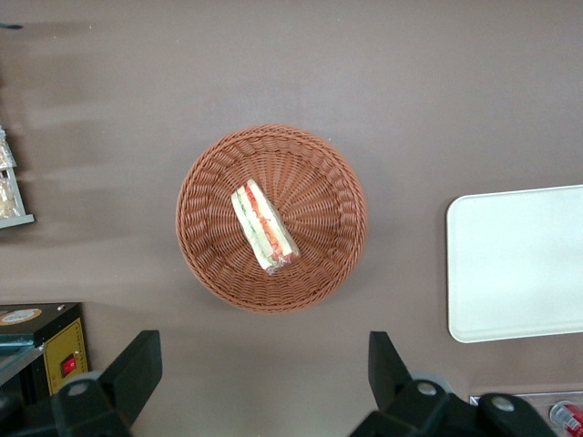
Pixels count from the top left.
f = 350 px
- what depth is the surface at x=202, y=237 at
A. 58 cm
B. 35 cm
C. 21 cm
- A
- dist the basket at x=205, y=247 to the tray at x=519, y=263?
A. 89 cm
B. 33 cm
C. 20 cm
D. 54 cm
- D
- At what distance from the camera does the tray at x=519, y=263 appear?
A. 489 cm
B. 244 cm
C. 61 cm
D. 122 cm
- C
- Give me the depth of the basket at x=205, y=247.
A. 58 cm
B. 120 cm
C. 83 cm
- A
